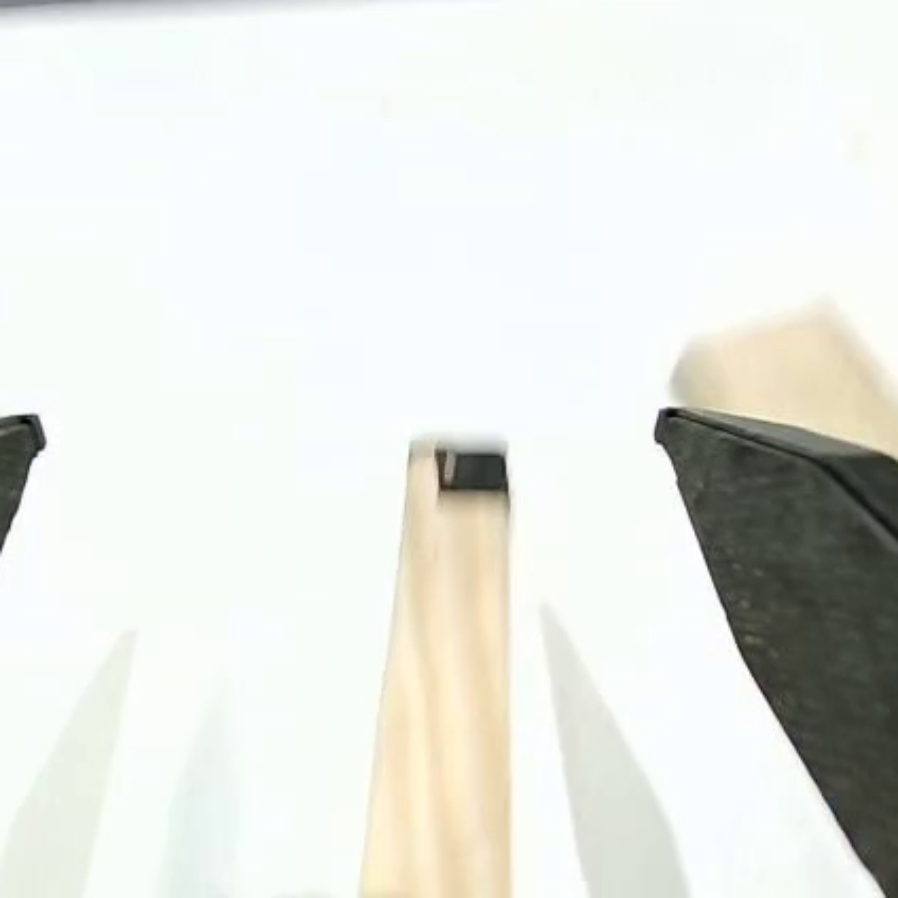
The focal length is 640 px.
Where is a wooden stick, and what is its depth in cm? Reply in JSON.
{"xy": [437, 839], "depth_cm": 13.2}
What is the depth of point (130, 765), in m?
0.15
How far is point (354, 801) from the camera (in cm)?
13.9
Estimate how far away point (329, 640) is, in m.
0.16
